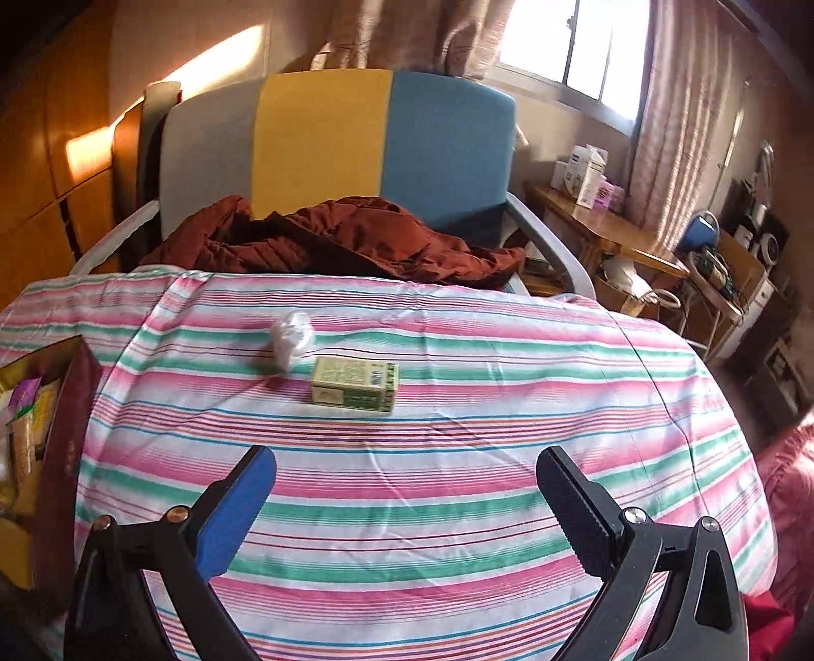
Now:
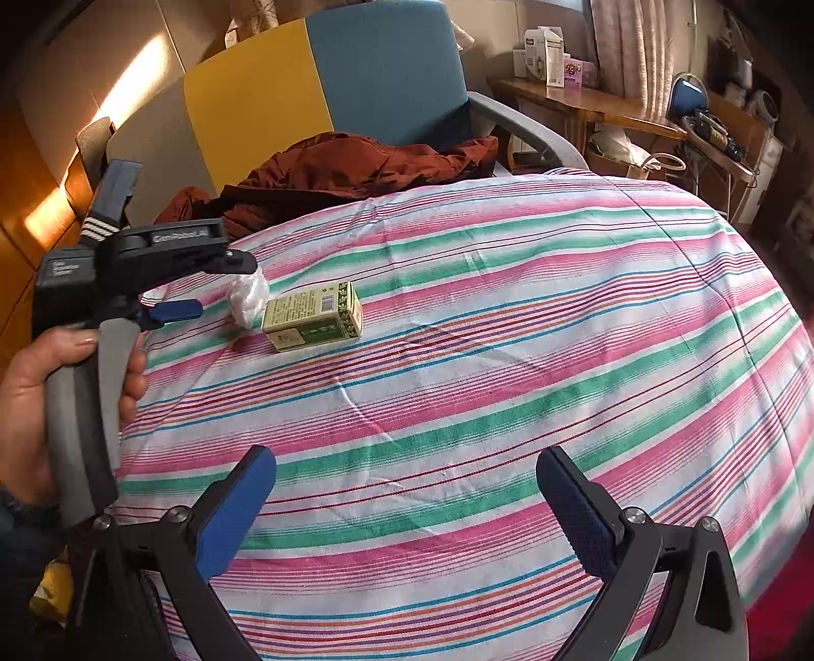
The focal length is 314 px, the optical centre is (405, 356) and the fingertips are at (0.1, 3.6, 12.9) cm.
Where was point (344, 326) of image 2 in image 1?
[383, 401]
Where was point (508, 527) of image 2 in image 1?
[492, 586]
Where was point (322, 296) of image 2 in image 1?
[372, 370]
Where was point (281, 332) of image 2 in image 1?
[326, 389]
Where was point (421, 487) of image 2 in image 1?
[428, 547]
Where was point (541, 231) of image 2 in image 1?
[550, 356]
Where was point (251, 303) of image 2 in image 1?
[300, 351]
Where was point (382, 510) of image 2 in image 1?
[394, 560]
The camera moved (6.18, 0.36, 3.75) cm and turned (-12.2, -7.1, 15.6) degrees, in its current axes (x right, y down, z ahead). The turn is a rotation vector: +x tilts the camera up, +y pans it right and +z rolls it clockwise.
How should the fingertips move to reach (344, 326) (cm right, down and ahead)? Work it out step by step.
In image 1: (383, 401)
Lens distortion: small
With the camera's turn undone = (383, 401) rotated by (12.2, 7.1, -15.6) degrees = (425, 333)
Parallax in x = 425 - 344 = 81 px
Pixels from centre = 425 - 405 = 20 px
Depth = (focal length · move right - pixels from centre · move ahead) / parallax = (314 · 6.18 - 20 · 3.75) / 81 = (1940.52 - 75) / 81 = 1865.52 / 81 = 23.0 cm
Right of the camera = (x - centre x) · depth / focal length = (344 - 405) · 23.0 / 314 = -4.5 cm
Down from the camera = (y - centre y) · depth / focal length = (326 - 356) · 23.0 / 314 = -2.2 cm
Offset = (right, down, depth) - fingertips = (-4.5, -2.2, 23.0) - (0.1, 3.6, 12.9) = (-4.6, -5.8, 10.1) cm
Between the fingers? no
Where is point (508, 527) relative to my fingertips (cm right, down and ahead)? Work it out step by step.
In image 1: (492, 586)
Lens distortion: too large to triangulate
Depth ≈ 14.9 cm
Right of the camera ≈ 5.7 cm
Down from the camera ≈ 9.6 cm
Offset = (right, down, depth) - fingertips = (5.7, 9.6, 14.9) - (0.1, 3.6, 12.9) = (5.6, 6.0, 2.0) cm
Between the fingers? no
